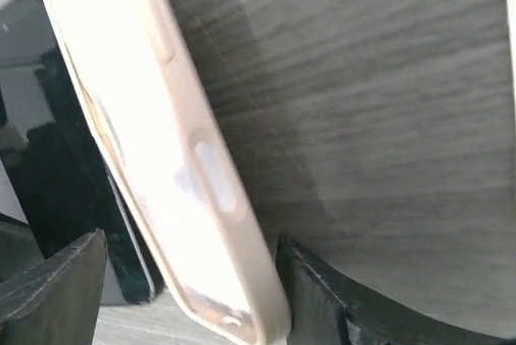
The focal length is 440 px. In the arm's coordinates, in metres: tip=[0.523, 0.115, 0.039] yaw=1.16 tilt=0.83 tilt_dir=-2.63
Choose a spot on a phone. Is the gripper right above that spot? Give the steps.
Phone: pixel (145, 105)
Going straight down, the gripper lands at: (188, 245)
Offset right in the image ≈ -0.011 m
Offset up in the image ≈ 0.047 m
Image right, in the arm's axes = (cos(yaw), sin(yaw)) = (cos(1.16), sin(1.16)) = (0.399, 0.917)
Image up, in the arm's axes = (-sin(yaw), cos(yaw)) = (-0.917, 0.399)
Move = offset right · image right + offset up · image up = -0.011 · (0.399, 0.917) + 0.047 · (-0.917, 0.399) = (-0.047, 0.009) m
New position = tip + move = (0.523, 0.115) + (-0.047, 0.009) = (0.476, 0.124) m
Distance to move = √((-0.047)² + 0.009²) = 0.048 m
Lined up (within 0.02 m)? 0.048 ≥ 0.02, so no
